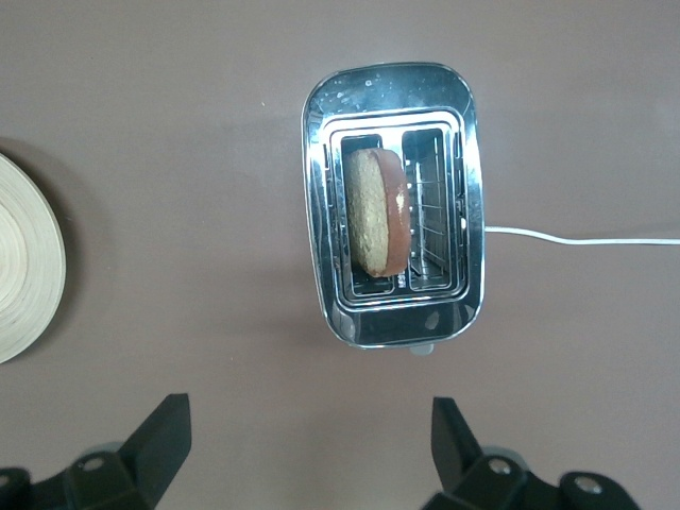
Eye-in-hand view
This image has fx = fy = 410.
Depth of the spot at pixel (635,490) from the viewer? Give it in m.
0.617 m

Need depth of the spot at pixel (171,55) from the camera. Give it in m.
0.503 m

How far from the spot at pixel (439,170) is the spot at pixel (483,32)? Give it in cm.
25.8 cm

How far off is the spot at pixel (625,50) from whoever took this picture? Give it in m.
0.517 m

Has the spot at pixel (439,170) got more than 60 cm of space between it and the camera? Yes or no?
no

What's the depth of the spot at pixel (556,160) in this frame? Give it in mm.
537 mm

